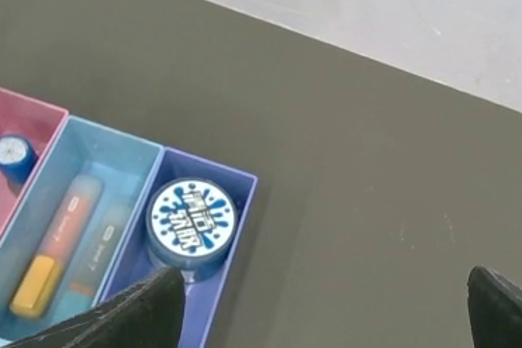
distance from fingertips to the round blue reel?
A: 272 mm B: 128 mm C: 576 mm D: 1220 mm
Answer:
A
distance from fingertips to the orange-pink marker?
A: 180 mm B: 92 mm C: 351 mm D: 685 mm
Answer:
C
